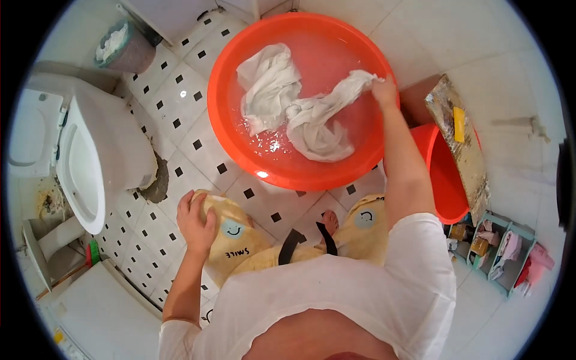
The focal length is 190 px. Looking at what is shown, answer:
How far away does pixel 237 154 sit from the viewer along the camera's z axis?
57.6 cm

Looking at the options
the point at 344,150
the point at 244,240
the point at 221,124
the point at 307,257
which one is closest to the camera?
the point at 307,257

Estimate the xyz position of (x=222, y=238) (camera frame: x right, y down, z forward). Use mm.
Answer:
(-158, 127, 394)

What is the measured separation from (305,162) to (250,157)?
19.6 cm

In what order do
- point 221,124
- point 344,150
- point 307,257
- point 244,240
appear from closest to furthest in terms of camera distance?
point 307,257 → point 244,240 → point 221,124 → point 344,150

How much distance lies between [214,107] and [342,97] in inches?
17.44

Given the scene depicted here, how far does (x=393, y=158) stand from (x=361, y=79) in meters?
0.408

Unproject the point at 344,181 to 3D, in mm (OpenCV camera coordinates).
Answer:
(204, -12, 679)

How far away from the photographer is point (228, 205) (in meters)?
0.439

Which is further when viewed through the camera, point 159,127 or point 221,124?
point 159,127

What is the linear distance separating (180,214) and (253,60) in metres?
0.589

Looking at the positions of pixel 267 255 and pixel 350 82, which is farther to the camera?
pixel 350 82

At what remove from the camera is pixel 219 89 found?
534mm

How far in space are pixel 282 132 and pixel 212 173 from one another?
0.332 m

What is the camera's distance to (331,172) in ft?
2.163

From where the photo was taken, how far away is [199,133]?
0.684 meters

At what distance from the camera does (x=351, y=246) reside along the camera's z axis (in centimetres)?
42.3

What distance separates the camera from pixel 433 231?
0.191 metres

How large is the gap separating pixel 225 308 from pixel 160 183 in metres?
0.727

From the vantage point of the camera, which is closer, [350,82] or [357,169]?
[350,82]

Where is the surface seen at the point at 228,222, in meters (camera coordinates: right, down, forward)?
(-0.146, 0.090, 0.412)

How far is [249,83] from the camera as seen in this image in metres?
0.603

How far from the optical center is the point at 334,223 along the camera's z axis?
2.458 ft
